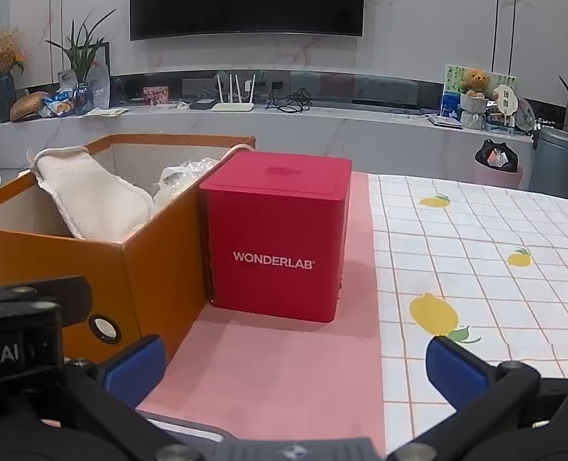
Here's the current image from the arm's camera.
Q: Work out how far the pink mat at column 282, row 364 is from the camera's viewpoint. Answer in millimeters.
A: Estimated at 298 millimeters.
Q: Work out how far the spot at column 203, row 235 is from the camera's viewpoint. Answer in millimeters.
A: Estimated at 332 millimeters.
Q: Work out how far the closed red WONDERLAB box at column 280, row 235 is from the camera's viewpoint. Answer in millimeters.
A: Estimated at 313 millimeters.
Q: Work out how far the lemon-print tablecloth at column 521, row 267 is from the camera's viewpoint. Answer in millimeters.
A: Estimated at 425 millimeters.
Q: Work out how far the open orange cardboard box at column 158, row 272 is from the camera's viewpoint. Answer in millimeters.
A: Estimated at 264 millimeters.
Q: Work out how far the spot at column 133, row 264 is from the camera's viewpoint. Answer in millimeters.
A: Estimated at 230 millimeters.
